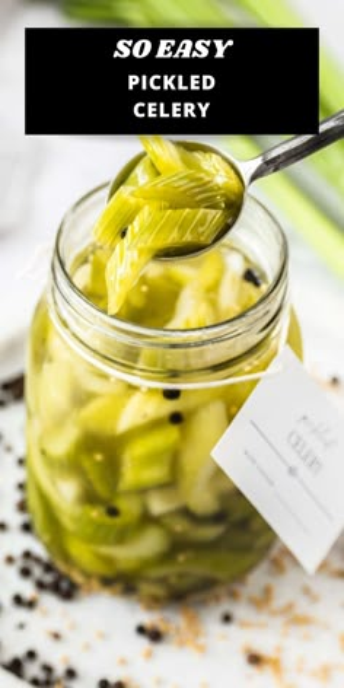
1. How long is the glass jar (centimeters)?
12.5
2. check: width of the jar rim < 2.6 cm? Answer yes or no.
no
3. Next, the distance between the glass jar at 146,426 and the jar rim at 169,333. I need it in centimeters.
3.3
